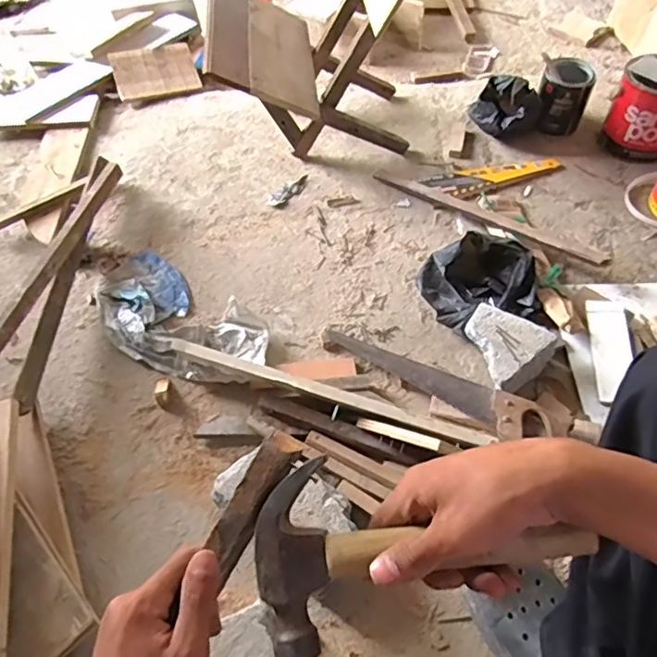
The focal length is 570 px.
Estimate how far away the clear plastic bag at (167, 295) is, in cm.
100.0
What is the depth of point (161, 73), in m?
1.430
